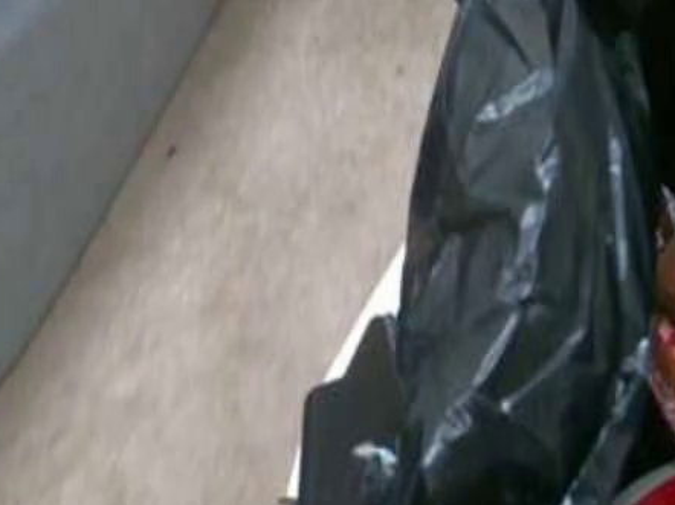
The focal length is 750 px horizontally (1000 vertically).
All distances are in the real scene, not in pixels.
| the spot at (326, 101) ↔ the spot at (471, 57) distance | 62.8 centimetres |
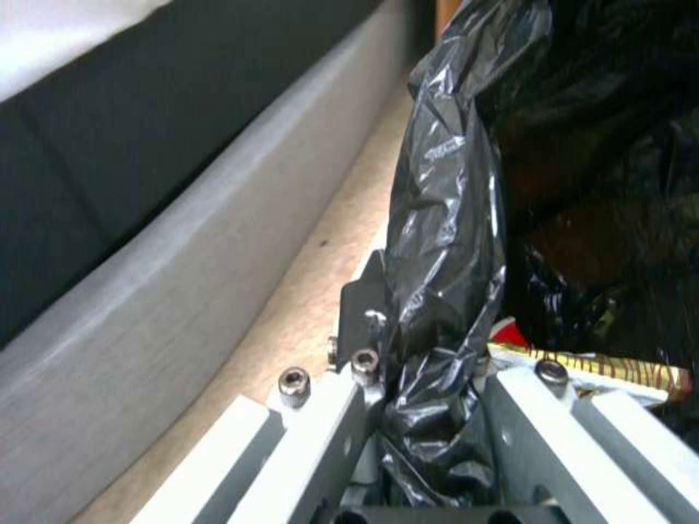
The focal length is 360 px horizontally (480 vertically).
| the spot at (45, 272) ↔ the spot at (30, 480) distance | 16.9 centimetres |
